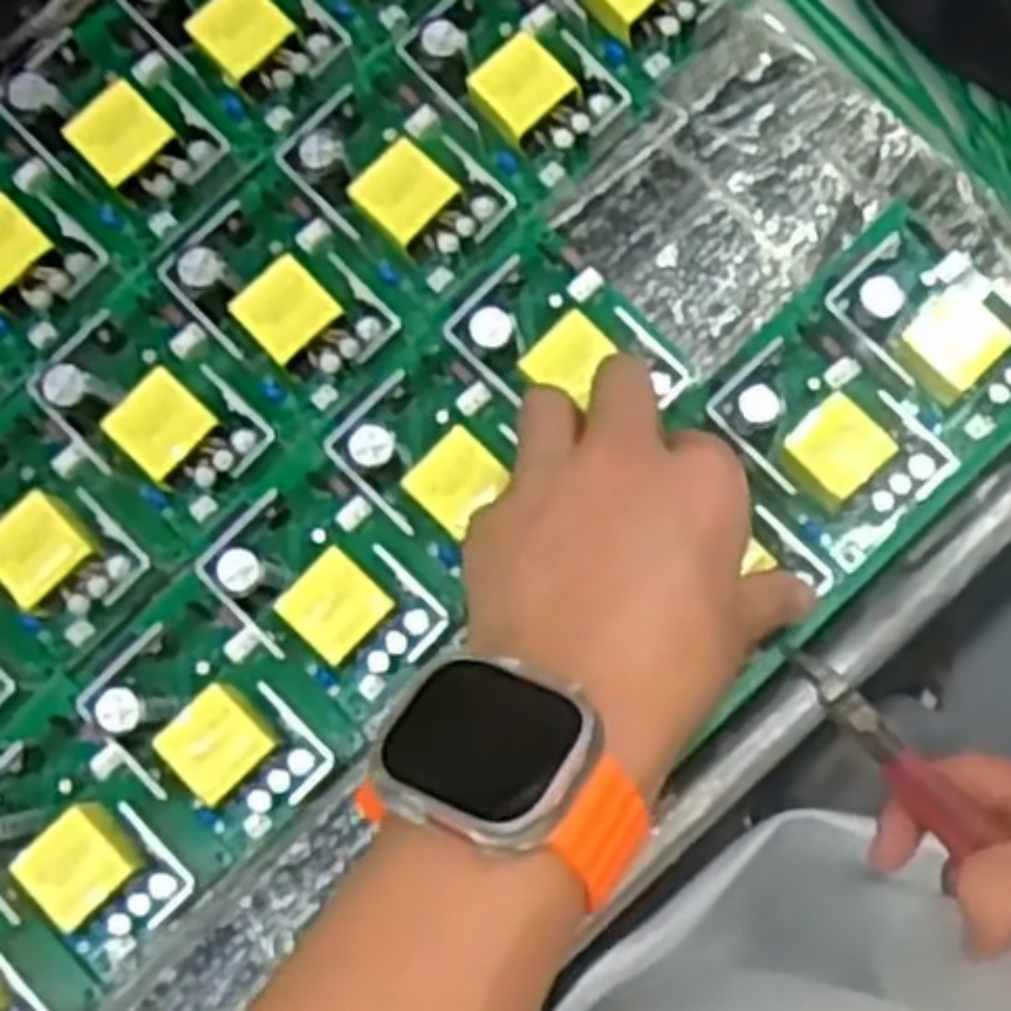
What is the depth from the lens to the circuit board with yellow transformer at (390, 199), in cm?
50.0
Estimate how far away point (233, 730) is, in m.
0.446
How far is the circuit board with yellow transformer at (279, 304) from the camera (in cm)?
48.5
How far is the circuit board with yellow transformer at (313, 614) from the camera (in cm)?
46.6
